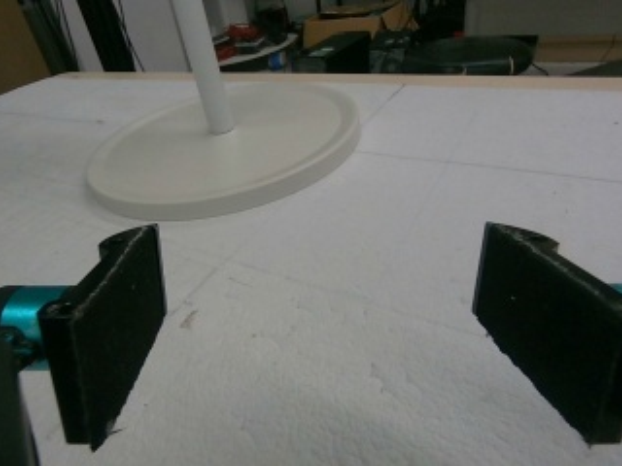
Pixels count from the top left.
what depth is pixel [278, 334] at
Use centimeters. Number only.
16.5
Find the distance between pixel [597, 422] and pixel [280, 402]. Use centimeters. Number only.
9.3
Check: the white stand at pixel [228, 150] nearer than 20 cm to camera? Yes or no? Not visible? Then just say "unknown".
no
